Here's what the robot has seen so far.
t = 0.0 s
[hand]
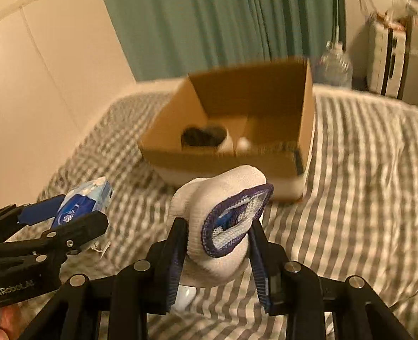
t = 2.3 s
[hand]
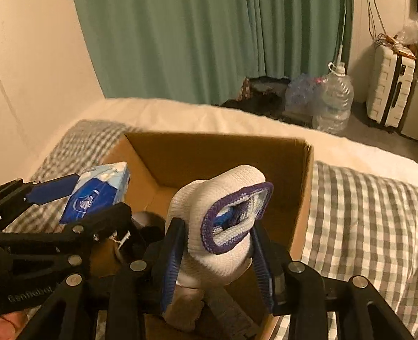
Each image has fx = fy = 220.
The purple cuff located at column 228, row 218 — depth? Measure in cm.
10.8 cm.

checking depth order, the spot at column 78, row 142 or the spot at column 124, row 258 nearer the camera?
The spot at column 124, row 258.

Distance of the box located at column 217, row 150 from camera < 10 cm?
No.

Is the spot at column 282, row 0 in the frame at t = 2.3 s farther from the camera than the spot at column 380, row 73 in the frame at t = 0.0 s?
Yes.

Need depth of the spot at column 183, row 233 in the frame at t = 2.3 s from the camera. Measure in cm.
10.4 cm.

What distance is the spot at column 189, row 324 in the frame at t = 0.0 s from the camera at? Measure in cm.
19.8 cm.

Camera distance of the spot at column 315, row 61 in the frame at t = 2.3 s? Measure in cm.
173.6 cm.

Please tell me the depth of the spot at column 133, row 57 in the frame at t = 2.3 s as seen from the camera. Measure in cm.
88.7 cm.

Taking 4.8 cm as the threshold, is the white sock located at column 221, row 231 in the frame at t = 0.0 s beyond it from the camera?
Yes.

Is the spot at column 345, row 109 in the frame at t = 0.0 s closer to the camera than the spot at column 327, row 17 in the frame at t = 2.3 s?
Yes.

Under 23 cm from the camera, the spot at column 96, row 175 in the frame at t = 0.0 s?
No.

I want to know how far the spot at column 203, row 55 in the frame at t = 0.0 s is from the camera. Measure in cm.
138.8 cm.

